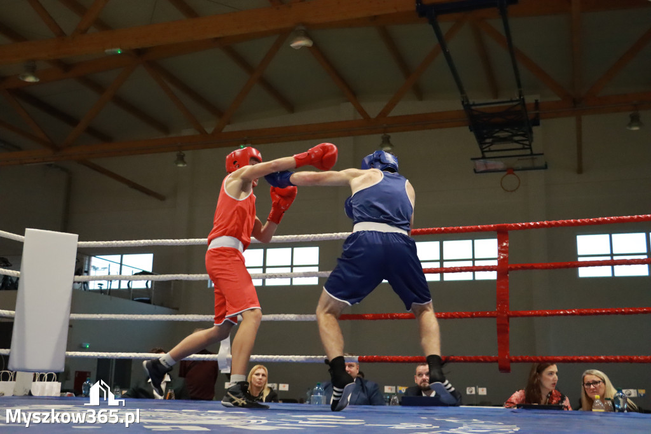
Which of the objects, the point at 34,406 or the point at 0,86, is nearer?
the point at 34,406

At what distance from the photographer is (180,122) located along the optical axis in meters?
13.0

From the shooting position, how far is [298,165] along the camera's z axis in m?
2.86

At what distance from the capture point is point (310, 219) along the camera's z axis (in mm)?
12383

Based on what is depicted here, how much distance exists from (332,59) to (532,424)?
921 cm

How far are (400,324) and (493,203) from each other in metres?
2.78

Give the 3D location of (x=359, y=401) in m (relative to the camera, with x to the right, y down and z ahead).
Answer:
(0.23, 1.27, 4.30)

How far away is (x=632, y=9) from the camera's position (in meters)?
8.60

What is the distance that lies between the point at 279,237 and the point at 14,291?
8.30 meters

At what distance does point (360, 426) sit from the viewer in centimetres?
189

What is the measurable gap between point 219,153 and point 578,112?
24.1 feet

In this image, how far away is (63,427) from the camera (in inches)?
62.4

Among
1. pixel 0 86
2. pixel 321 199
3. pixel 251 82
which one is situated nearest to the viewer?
pixel 251 82

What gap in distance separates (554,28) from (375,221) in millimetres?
7630

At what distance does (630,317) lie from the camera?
1038 centimetres

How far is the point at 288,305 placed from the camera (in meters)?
12.3

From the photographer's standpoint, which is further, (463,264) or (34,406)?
(463,264)

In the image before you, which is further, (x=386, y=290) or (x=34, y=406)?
(x=386, y=290)

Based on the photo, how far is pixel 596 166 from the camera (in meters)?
11.0

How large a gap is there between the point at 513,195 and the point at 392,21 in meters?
4.41

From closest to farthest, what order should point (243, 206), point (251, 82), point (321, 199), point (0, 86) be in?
point (243, 206) < point (251, 82) < point (0, 86) < point (321, 199)

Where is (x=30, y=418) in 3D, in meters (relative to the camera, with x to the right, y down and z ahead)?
(-0.83, 0.57, 1.76)

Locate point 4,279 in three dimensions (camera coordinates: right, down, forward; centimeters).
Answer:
(-544, 105, 1056)
